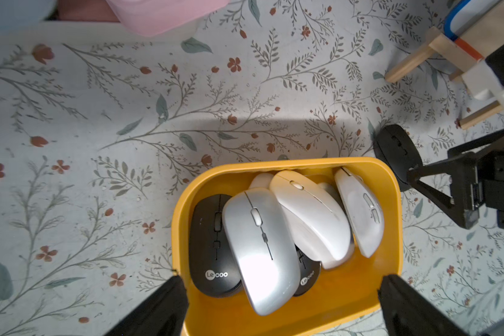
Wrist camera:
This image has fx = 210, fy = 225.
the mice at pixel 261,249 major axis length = 10.6 centimetres
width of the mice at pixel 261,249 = 5.4 centimetres
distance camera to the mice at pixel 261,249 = 17.7 centimetres
